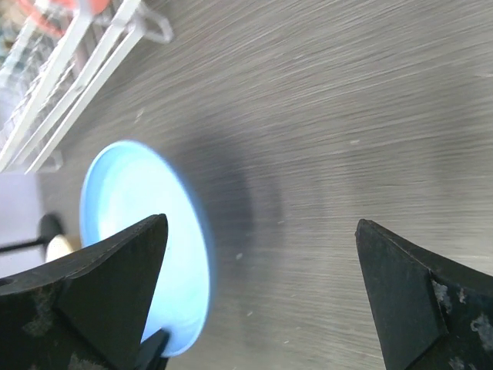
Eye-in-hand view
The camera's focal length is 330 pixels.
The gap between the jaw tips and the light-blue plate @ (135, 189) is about 20.2 centimetres.
